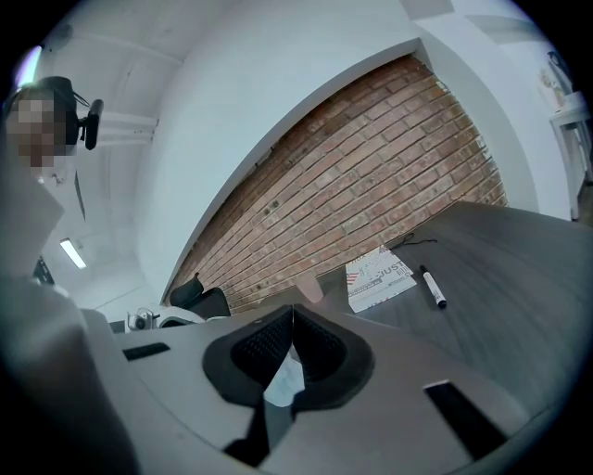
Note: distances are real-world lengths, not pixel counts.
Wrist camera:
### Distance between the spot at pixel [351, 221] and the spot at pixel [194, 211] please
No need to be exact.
about 96 centimeters

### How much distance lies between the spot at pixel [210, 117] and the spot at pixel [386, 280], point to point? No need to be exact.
about 110 centimeters

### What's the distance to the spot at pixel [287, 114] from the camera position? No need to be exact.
about 45 centimeters

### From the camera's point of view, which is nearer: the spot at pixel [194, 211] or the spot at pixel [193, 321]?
the spot at pixel [193, 321]

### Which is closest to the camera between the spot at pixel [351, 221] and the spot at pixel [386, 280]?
the spot at pixel [386, 280]

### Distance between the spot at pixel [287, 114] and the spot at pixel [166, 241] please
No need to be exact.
about 160 centimeters

